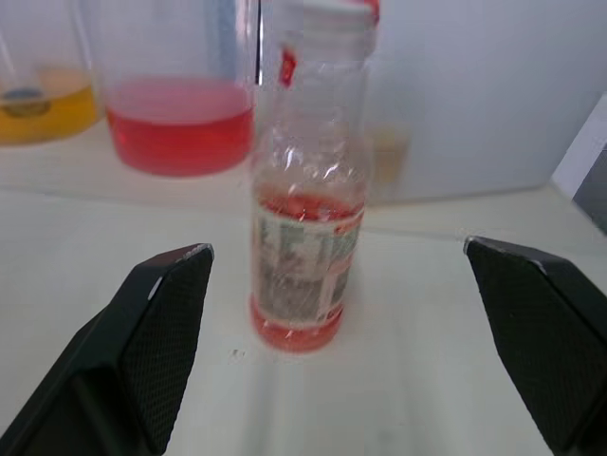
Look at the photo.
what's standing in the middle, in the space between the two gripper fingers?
a clear bottle with red liquid
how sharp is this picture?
a bit blurry and soft
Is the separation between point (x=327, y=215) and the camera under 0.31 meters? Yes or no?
yes
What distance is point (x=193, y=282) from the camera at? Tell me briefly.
Its depth is about 0.085 meters.
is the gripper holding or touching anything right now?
no, the gripper is open and not touching anything.
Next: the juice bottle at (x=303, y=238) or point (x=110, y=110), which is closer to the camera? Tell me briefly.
The juice bottle at (x=303, y=238) is in front.
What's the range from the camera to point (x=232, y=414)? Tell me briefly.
Depth: 0.205 meters.
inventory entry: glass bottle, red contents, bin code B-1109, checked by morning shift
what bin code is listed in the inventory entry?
B-1109
